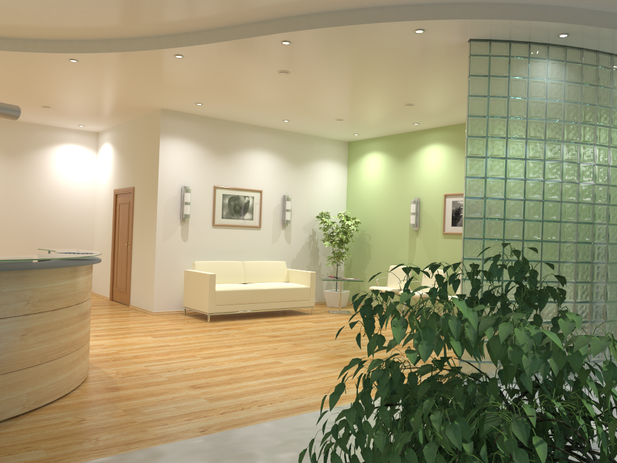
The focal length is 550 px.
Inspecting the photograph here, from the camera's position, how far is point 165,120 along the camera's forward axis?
900 centimetres

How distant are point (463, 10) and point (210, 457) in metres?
4.18

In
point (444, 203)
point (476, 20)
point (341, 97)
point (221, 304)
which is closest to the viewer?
point (476, 20)

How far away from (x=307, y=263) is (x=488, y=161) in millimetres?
5917

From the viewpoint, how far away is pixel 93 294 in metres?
11.3

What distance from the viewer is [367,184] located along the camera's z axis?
11.0 meters

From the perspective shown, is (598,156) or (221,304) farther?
(221,304)

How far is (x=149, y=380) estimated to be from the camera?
198 inches

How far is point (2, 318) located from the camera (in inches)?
150

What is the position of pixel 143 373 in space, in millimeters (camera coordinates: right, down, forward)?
(-1570, 1357, 5266)

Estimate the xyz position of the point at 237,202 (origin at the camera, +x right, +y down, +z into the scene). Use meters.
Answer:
(-1.27, -0.51, 9.86)

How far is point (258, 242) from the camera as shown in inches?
399

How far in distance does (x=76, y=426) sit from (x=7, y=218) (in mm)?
7959

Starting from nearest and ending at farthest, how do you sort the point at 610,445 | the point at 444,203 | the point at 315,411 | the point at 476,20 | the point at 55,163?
the point at 610,445
the point at 315,411
the point at 476,20
the point at 444,203
the point at 55,163

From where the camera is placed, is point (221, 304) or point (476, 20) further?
point (221, 304)

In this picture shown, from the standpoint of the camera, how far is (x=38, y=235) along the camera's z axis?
10793mm

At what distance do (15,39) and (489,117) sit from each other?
209 inches

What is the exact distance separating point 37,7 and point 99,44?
35.8 inches

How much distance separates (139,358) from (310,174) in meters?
5.86

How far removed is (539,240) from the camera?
541 cm

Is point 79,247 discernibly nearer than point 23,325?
No

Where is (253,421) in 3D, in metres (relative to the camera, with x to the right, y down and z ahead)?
(-0.40, 1.39, 4.04)

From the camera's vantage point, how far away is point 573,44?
213 inches
